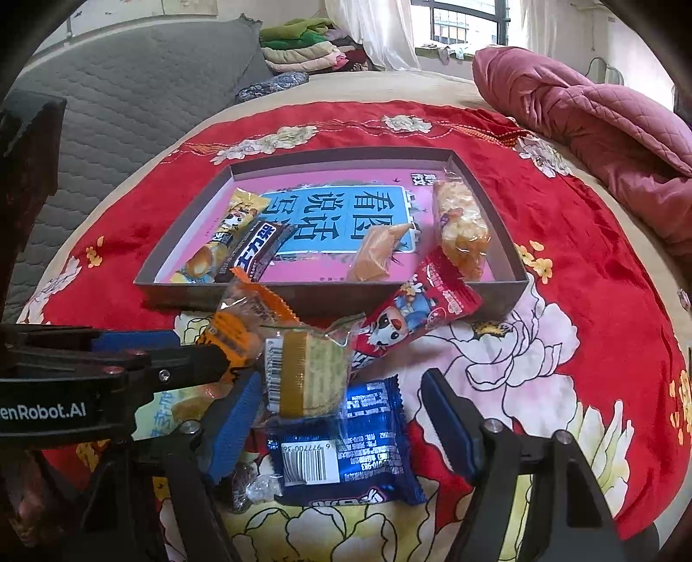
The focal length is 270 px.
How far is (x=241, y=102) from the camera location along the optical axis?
0.909 m

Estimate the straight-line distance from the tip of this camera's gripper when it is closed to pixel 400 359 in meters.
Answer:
0.039

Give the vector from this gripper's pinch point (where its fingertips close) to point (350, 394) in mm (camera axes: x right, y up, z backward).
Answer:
(2, -10, -1)

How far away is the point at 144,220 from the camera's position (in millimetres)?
285

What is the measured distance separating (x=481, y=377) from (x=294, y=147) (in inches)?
16.25

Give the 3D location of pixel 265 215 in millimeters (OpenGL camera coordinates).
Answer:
(-81, 90, -259)

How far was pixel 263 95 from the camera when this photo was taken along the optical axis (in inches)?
35.07

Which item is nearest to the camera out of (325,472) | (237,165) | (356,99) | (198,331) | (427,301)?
(325,472)

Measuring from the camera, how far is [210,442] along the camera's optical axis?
6.6 cm

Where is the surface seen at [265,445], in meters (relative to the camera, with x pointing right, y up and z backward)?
(-0.042, -0.078, -0.125)

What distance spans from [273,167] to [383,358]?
29.1cm

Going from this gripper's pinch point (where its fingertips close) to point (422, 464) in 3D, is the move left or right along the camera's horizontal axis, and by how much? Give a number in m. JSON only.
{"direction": "right", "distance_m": 0.039}

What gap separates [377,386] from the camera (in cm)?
13.3

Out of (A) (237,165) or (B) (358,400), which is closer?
(B) (358,400)

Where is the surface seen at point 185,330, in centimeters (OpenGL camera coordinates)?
(-12.0, -2.1, -17.5)

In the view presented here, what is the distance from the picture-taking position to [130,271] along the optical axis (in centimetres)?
23.3

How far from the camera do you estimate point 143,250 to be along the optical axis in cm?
25.6

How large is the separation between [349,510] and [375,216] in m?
0.228

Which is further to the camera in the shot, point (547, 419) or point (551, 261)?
point (551, 261)

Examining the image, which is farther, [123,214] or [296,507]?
[123,214]

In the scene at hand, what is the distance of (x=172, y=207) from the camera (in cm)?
29.8

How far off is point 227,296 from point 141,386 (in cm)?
8.1

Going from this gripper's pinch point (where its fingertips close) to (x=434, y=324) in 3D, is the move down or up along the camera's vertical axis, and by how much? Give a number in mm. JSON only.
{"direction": "up", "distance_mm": 25}

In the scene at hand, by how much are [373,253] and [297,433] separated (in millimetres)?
115

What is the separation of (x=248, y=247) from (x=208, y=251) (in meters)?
0.035

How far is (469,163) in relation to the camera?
0.991 feet

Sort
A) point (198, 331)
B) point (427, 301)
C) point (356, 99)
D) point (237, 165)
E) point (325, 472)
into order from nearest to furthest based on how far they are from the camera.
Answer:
point (325, 472) < point (427, 301) < point (198, 331) < point (237, 165) < point (356, 99)
